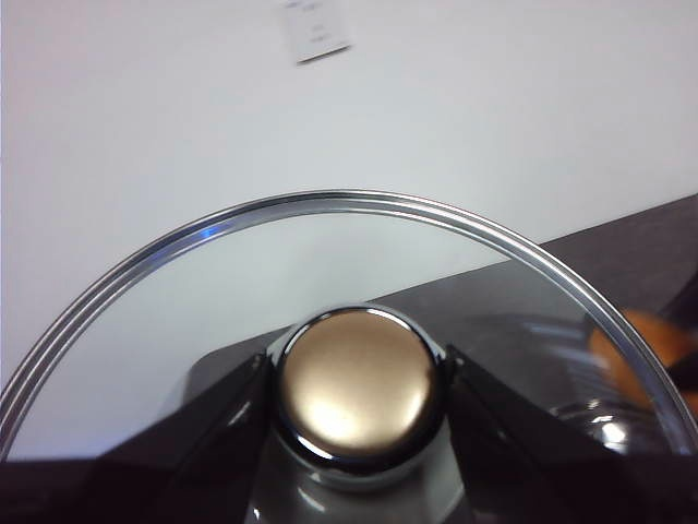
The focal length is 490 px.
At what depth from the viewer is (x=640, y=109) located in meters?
0.816

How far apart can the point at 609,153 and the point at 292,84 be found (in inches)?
20.75

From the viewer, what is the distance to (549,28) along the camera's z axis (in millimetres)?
803

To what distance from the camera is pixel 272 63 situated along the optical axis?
0.779 metres

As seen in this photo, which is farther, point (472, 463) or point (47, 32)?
point (47, 32)

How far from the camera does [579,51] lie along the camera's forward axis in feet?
2.648

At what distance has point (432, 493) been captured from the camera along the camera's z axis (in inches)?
5.29

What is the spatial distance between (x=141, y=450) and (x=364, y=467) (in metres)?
0.046

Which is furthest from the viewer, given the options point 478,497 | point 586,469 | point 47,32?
point 47,32

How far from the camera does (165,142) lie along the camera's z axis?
78.1 cm

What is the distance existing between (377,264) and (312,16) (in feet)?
1.345

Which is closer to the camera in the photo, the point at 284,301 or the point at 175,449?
the point at 175,449

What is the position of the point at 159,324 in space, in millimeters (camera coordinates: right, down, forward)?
(-338, 107, 852)

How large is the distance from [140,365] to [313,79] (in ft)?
1.801

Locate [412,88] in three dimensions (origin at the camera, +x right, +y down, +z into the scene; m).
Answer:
(0.089, -0.279, 0.797)

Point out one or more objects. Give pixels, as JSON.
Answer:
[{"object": "glass lid", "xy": [328, 206]}]

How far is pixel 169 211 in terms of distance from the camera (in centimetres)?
79.6

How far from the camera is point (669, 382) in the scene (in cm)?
18.1
